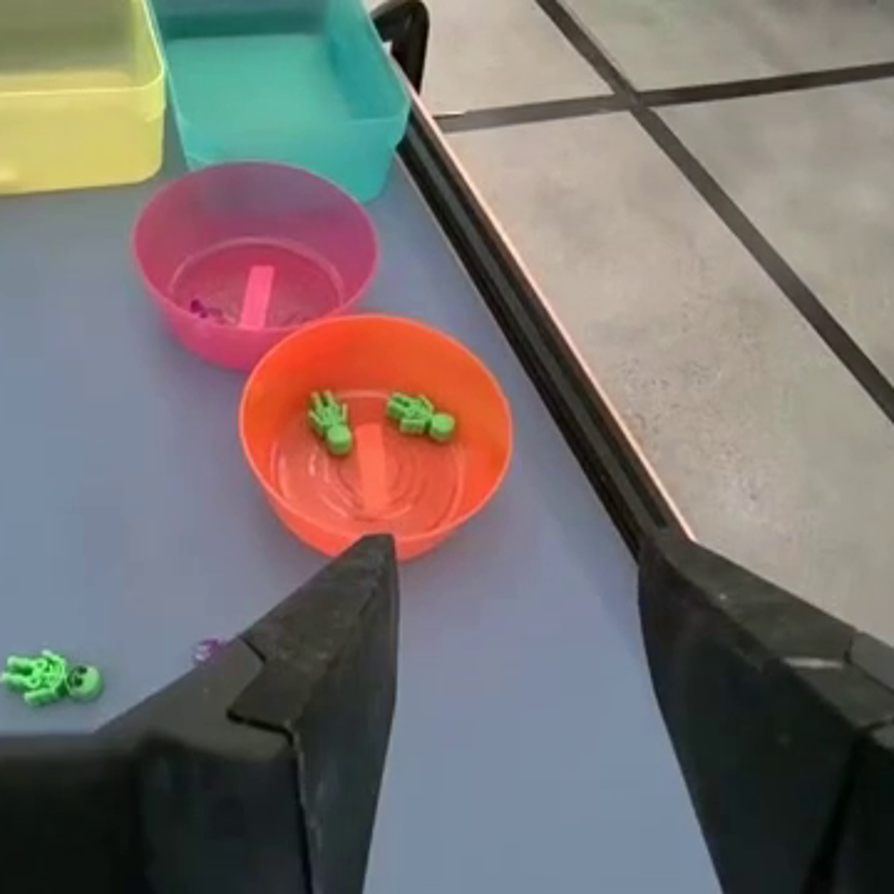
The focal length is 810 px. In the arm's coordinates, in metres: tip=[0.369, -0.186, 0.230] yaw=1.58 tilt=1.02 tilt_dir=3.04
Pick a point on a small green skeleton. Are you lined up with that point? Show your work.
Small green skeleton: pixel (53, 681)
Going straight down, the gripper lands at: (361, 875)
Offset right in the picture: about -0.120 m
Offset up in the picture: about 0.059 m
Picture right, in the arm's axes = (cos(yaw), sin(yaw)) = (cos(1.58), sin(1.58)) = (-0.009, 1.000)
Picture up, in the arm's axes = (-sin(yaw), cos(yaw)) = (-1.000, -0.009)
Move = offset right * picture right + offset up * picture up = -0.120 * (-0.009, 1.000) + 0.059 * (-1.000, -0.009) = (-0.058, -0.121) m
Goal = tip + move = (0.369, -0.186) + (-0.058, -0.121) = (0.311, -0.307) m
Distance to move = sqrt((-0.058)^2 + (-0.121)^2) = 0.134 m
Lined up (within 0.02 m)? 0.134 >= 0.02, so no
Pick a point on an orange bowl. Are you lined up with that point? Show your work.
Orange bowl: pixel (410, 485)
Going straight down, the gripper lands at: (361, 875)
Offset right in the picture: about 0.013 m
Offset up in the picture: about 0.164 m
Picture right, in the arm's axes = (cos(yaw), sin(yaw)) = (cos(1.58), sin(1.58)) = (-0.009, 1.000)
Picture up, in the arm's axes = (-sin(yaw), cos(yaw)) = (-1.000, -0.009)
Move = offset right * picture right + offset up * picture up = 0.013 * (-0.009, 1.000) + 0.164 * (-1.000, -0.009) = (-0.164, 0.012) m
Goal = tip + move = (0.369, -0.186) + (-0.164, 0.012) = (0.205, -0.174) m
Distance to move = sqrt((-0.164)^2 + 0.012^2) = 0.164 m
Lined up (within 0.02 m)? 0.164 >= 0.02, so no
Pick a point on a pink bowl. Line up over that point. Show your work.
Pink bowl: pixel (257, 252)
Going straight down, the gripper lands at: (361, 875)
Offset right in the picture: about -0.078 m
Offset up in the picture: about 0.304 m
Picture right, in the arm's axes = (cos(yaw), sin(yaw)) = (cos(1.58), sin(1.58)) = (-0.009, 1.000)
Picture up, in the arm's axes = (-sin(yaw), cos(yaw)) = (-1.000, -0.009)
Move = offset right * picture right + offset up * picture up = -0.078 * (-0.009, 1.000) + 0.304 * (-1.000, -0.009) = (-0.303, -0.081) m
Goal = tip + move = (0.369, -0.186) + (-0.303, -0.081) = (0.066, -0.267) m
Distance to move = sqrt((-0.303)^2 + (-0.081)^2) = 0.314 m
Lined up before moving (within 0.02 m)? 0.314 >= 0.02, so no
